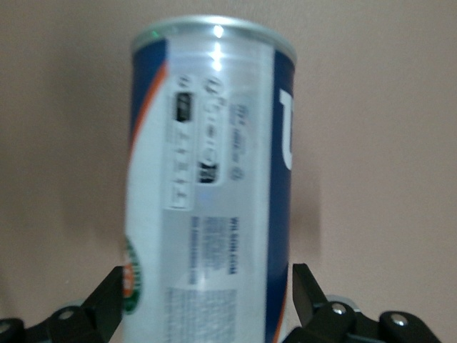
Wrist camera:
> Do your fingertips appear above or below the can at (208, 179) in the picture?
below
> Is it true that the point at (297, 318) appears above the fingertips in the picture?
no
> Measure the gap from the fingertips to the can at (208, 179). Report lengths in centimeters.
8.2 centimeters
